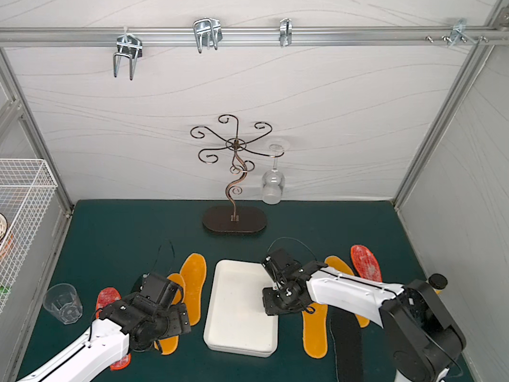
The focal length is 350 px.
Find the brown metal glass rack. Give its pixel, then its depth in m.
(217, 220), 1.183 m
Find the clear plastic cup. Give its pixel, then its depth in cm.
(51, 296), 94.5 cm
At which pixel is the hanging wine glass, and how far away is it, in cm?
(273, 181), 99.0 cm
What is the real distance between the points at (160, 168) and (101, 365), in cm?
75.6
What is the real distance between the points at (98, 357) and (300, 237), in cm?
81.3
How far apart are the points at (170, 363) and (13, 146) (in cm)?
72.9
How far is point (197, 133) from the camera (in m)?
0.949
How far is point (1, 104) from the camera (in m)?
0.919
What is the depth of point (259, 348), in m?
0.896
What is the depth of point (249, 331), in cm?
94.5
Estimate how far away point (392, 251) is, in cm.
110.9
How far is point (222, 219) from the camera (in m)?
1.169
